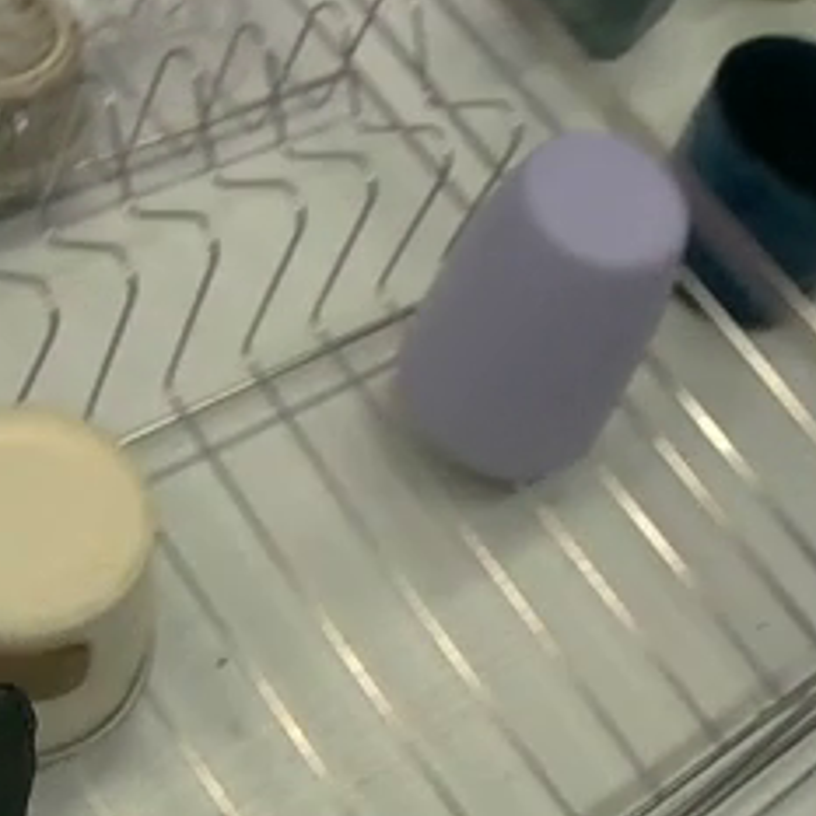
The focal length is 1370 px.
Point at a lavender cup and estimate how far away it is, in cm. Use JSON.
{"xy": [534, 323], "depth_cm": 41.4}
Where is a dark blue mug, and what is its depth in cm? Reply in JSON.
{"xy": [800, 138], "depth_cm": 57.5}
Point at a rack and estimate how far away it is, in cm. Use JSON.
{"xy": [450, 716], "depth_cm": 46.1}
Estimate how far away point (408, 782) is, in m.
0.446
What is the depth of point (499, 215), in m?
0.403
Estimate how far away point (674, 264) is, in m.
0.407
